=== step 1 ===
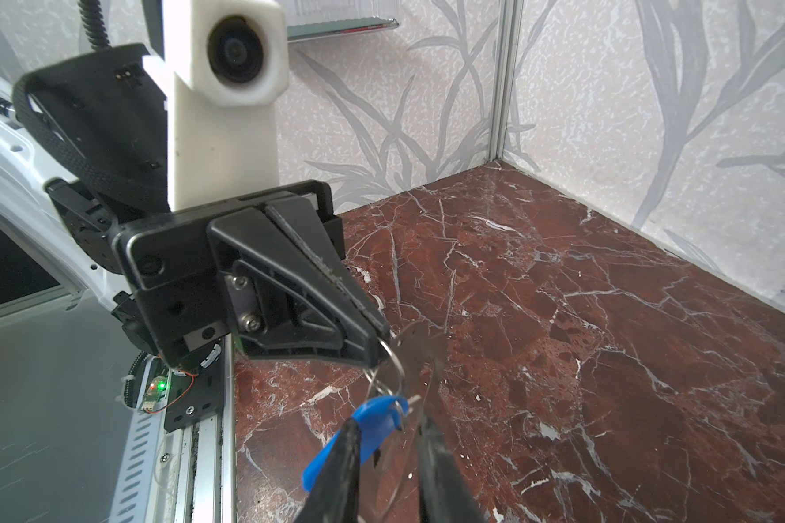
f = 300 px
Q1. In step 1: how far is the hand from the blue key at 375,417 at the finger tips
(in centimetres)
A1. My estimate: 0.6 cm.

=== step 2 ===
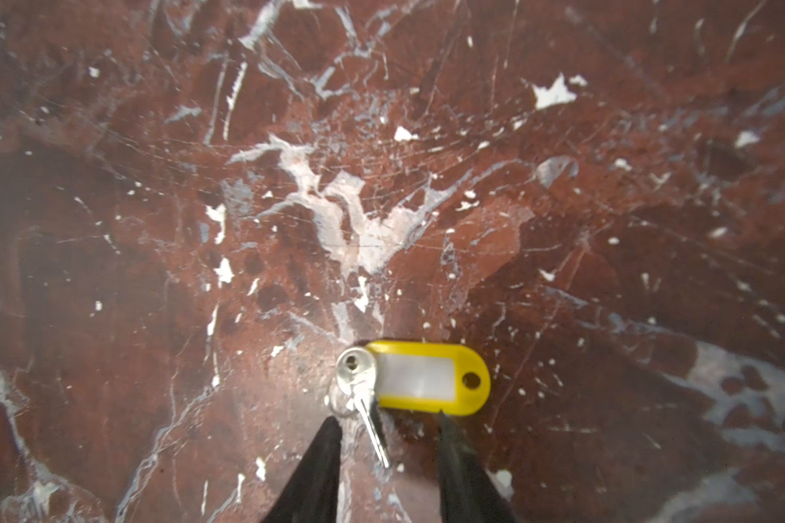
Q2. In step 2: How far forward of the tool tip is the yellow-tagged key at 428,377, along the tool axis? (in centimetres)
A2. I'd say 1.5 cm.

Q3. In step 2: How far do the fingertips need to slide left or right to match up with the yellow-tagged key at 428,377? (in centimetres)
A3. Best guess: 1.7 cm to the right.

